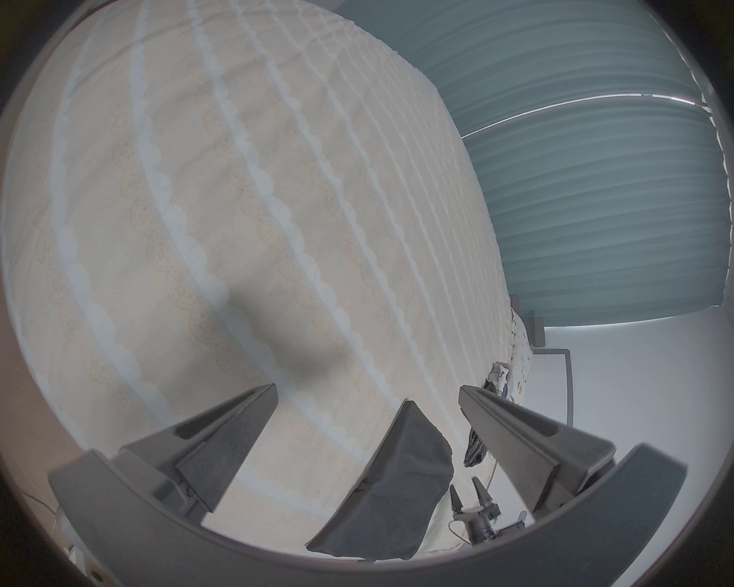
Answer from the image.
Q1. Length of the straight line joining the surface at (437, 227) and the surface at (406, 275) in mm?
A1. about 172 mm

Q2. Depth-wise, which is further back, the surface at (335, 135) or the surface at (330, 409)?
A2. the surface at (335, 135)

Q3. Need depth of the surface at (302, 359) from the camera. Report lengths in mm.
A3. about 155 mm

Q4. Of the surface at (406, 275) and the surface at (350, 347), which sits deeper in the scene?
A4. the surface at (406, 275)

